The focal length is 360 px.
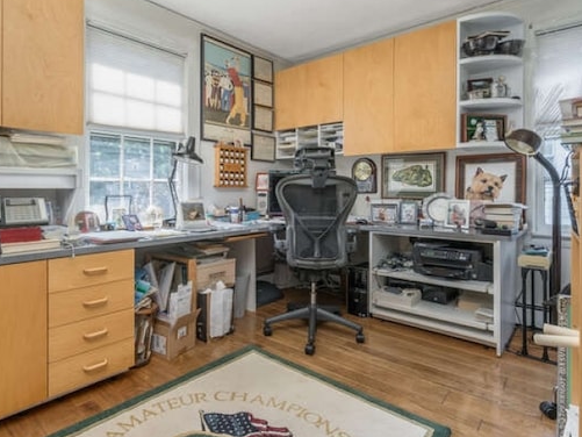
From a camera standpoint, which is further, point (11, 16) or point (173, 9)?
point (173, 9)

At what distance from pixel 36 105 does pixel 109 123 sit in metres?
0.75

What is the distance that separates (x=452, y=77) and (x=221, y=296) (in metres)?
2.41

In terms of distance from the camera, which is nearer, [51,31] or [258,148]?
[51,31]

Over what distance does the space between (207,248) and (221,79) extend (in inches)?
66.7

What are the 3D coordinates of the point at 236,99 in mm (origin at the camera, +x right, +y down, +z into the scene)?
(-552, -1186, 3555)

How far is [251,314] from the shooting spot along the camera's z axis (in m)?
3.13

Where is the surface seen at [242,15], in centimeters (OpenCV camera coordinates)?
(-42, -173, 304)

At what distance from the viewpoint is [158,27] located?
285cm

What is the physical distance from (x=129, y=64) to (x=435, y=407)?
118 inches

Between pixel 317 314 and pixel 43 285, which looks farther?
pixel 317 314

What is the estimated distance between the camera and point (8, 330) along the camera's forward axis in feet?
5.08

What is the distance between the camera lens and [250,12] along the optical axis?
117 inches

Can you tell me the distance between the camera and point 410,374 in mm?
2199

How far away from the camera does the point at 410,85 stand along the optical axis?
3061mm

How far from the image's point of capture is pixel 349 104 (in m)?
3.43

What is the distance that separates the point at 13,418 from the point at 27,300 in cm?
57

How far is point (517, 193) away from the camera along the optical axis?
2.99 meters

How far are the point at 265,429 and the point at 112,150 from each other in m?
2.18

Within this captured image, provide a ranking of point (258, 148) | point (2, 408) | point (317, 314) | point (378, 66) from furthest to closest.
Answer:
point (258, 148), point (378, 66), point (317, 314), point (2, 408)

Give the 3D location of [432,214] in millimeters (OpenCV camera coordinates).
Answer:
(1149, -36, 3084)

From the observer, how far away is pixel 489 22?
2878 millimetres

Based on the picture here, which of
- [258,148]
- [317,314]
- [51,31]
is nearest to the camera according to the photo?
[51,31]
